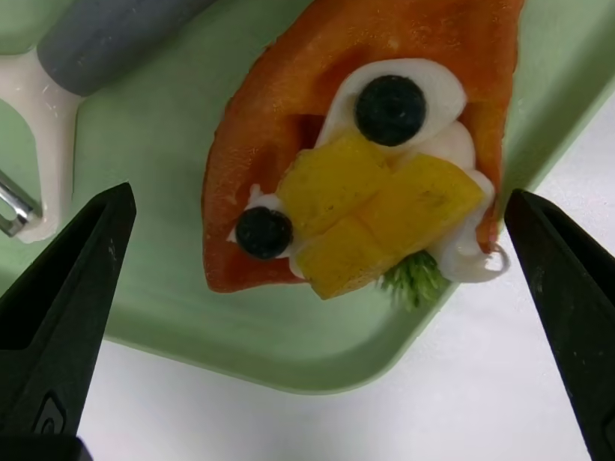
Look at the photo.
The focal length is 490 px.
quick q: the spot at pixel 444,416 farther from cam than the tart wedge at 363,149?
yep
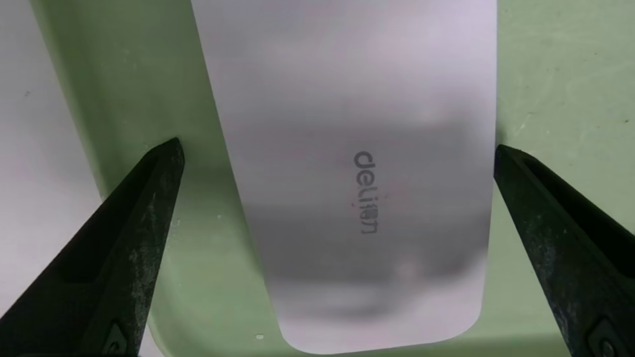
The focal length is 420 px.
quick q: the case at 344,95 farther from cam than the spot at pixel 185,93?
nope
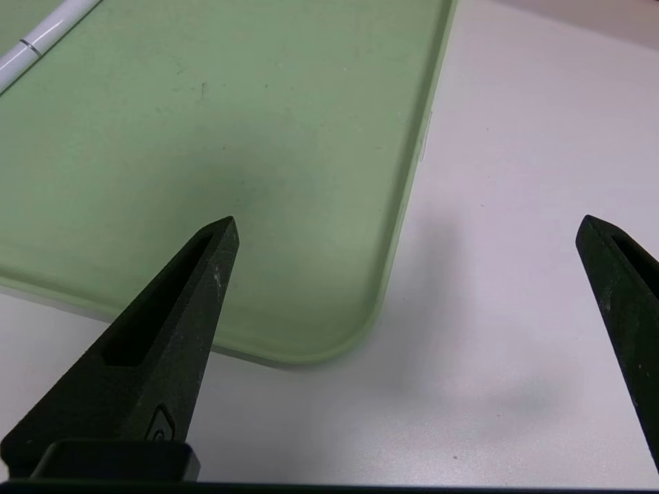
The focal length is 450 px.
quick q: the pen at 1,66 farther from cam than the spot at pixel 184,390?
yep
